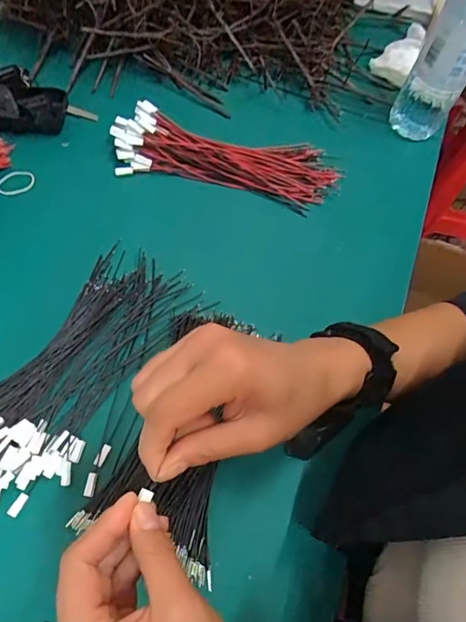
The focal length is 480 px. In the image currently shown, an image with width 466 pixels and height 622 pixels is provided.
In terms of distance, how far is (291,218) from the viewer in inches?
23.12

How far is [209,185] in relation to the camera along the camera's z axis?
578 millimetres

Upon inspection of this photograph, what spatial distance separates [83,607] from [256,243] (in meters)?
0.476

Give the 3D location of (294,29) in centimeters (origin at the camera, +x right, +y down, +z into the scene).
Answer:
(7.7, -35.3, 68.9)

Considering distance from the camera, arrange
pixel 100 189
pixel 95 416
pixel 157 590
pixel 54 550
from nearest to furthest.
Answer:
1. pixel 157 590
2. pixel 54 550
3. pixel 95 416
4. pixel 100 189

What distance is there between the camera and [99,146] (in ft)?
1.874

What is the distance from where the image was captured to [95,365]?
1.406 feet

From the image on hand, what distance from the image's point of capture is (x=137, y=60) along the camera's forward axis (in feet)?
2.101

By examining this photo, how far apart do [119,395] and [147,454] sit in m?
0.191

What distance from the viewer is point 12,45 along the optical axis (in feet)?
2.276

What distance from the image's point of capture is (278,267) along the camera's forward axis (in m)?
0.626

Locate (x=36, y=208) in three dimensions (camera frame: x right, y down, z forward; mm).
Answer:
(-224, -112, 553)

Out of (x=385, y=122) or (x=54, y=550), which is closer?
(x=54, y=550)

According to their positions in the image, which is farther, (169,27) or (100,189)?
(169,27)

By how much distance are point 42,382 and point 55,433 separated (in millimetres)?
49

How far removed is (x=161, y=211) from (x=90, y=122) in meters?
0.137

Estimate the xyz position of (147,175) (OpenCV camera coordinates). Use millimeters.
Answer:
(-99, -151, 574)

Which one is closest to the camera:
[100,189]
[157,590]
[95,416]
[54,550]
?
[157,590]

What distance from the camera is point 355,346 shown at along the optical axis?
12.48 inches

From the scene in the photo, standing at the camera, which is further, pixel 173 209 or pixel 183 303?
pixel 173 209

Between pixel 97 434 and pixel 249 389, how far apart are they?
214 mm

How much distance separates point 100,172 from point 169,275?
14.3 centimetres

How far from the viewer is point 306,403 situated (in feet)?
0.859
